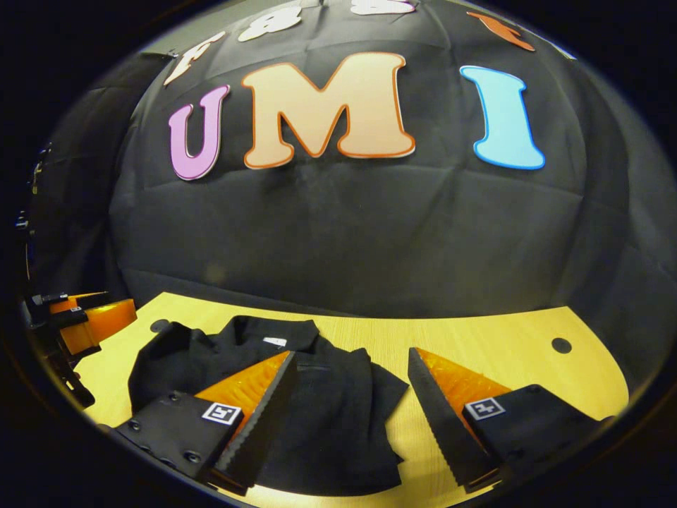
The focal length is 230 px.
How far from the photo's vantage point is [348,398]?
214 mm

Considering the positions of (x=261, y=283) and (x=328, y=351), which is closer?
(x=328, y=351)

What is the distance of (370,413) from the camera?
0.194m

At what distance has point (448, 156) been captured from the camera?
1.131 feet

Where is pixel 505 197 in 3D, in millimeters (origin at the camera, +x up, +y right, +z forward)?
(128, 301, 334)

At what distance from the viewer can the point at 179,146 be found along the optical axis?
1.519ft

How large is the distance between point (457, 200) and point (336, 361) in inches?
13.91

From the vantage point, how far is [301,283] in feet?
1.611

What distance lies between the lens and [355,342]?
34.6 cm

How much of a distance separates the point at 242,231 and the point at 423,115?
0.455 m

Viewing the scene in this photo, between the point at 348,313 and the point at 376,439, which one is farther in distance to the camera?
the point at 348,313

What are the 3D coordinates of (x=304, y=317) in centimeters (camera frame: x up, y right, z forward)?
(-13.4, -6.6, 42.6)

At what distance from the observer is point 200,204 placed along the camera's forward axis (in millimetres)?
491

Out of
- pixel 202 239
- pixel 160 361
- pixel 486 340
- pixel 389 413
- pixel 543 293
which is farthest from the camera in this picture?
pixel 202 239

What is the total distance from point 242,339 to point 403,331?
26.8cm

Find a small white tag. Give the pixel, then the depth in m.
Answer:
(274, 341), 0.324 m

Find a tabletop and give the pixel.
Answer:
[159,326]

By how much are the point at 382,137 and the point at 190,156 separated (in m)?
0.474

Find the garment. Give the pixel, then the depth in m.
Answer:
(331, 408), 0.202 m

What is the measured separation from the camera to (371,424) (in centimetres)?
17.8
